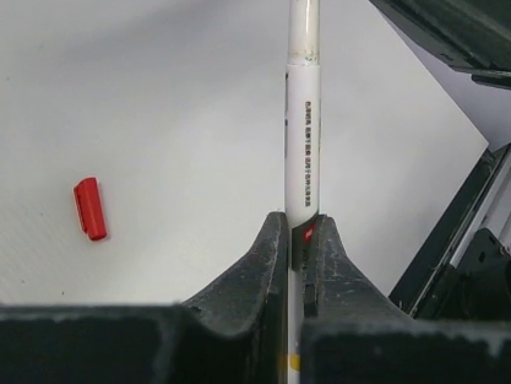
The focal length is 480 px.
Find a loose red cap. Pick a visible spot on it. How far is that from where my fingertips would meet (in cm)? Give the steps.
Where the fingertips would meet: pixel (329, 232), depth ≈ 14.9 cm
Loose red cap: pixel (90, 209), depth ≈ 31.2 cm
Forward = object depth - fingertip depth = 31.2 - 14.9 = 16.3 cm
Right of the fingertips ≈ -15.5 cm
Down from the fingertips ≈ 0.6 cm
Distance = √(forward² + right² + down²) = √(16.3² + (-15.5)² + 0.6²) = 22.5 cm
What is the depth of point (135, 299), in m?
0.31
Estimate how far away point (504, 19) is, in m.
0.13
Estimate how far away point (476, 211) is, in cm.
56.9
